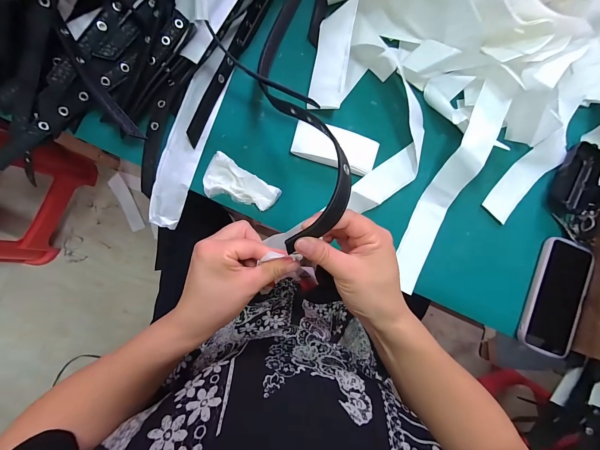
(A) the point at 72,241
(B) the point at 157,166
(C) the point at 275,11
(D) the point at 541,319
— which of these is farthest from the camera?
(A) the point at 72,241

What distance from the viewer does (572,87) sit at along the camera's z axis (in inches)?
18.54

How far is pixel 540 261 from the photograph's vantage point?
44.0 cm

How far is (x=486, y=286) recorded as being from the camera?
44.0cm

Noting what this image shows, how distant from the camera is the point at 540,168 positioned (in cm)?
45.6

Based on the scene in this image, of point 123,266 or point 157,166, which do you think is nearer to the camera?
point 157,166

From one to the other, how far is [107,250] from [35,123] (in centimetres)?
82.4

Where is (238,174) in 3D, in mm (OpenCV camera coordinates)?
(-81, -67, 379)

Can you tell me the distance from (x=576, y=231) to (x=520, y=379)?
1013mm

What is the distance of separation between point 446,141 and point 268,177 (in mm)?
275

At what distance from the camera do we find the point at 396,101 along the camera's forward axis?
16.74 inches

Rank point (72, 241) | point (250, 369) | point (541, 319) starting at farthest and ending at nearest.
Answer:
point (72, 241), point (541, 319), point (250, 369)

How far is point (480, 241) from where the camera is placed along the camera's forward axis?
1.429 feet

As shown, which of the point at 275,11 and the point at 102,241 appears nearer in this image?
the point at 275,11

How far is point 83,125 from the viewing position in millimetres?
363

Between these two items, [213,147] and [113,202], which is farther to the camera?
[113,202]

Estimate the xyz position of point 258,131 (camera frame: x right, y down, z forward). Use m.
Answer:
(-0.058, -0.129, 0.396)

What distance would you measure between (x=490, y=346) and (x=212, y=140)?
3.931ft

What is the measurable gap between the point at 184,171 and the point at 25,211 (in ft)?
4.028

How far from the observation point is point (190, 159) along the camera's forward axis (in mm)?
374

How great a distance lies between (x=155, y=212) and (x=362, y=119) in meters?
0.317

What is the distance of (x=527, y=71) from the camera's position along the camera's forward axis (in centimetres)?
40.6

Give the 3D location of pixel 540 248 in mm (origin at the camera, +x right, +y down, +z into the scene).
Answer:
(372, 36, 443)
